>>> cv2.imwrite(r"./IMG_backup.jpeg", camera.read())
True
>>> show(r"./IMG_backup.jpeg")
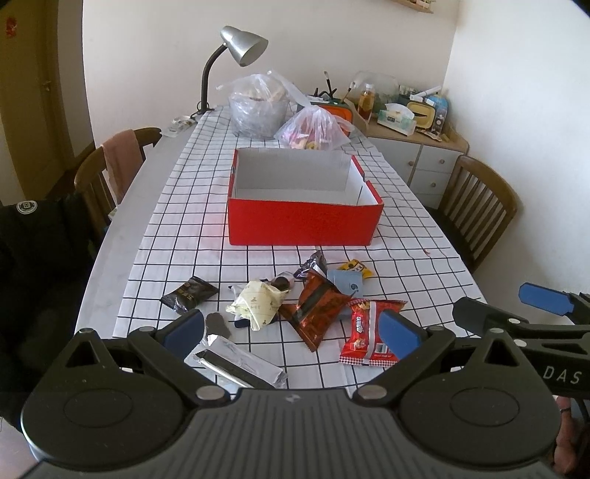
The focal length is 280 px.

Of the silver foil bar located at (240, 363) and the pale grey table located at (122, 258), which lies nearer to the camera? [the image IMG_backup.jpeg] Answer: silver foil bar
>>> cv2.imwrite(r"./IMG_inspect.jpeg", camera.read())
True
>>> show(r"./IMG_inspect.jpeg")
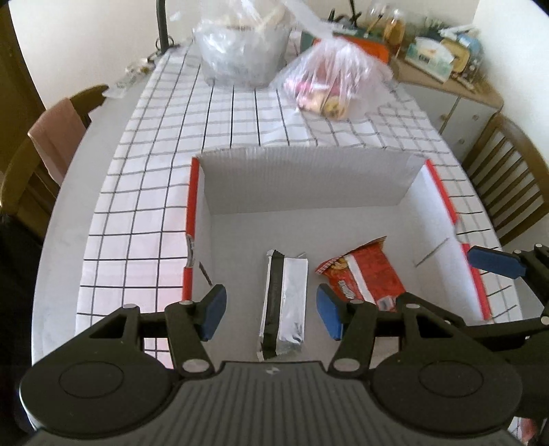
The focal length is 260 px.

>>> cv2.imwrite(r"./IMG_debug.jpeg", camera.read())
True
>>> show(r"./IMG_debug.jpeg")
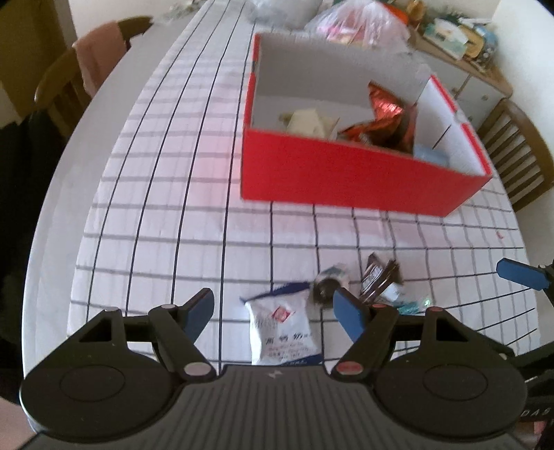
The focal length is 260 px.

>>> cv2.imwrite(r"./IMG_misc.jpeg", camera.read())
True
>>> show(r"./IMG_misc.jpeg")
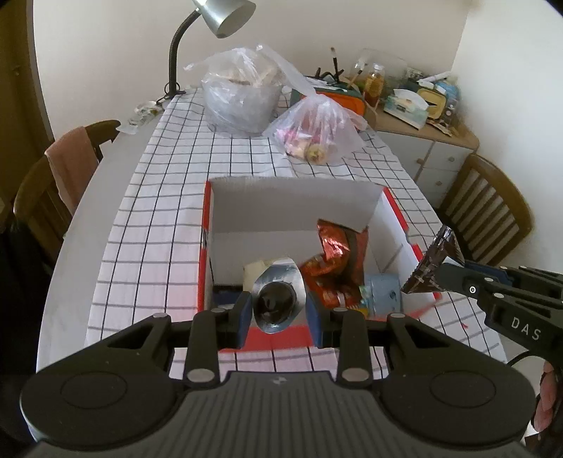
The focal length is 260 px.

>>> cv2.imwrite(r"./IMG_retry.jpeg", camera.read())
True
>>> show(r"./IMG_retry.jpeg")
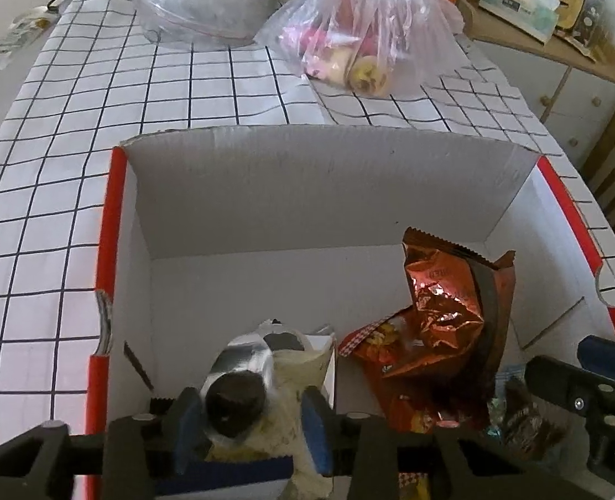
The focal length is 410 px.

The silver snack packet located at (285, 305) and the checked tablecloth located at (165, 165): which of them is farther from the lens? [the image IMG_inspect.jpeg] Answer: checked tablecloth
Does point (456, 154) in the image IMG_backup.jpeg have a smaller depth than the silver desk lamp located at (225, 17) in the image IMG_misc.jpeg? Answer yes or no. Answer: No
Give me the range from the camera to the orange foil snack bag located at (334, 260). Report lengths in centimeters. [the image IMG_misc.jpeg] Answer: 32.6
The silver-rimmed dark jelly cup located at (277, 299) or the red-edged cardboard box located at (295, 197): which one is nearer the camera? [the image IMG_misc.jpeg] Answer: silver-rimmed dark jelly cup
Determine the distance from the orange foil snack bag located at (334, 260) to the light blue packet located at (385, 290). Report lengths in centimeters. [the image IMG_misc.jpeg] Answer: 8.7
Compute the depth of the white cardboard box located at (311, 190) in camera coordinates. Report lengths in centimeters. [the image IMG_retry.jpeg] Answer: 25.4
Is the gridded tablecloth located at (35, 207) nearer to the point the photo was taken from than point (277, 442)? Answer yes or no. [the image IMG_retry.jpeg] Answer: No
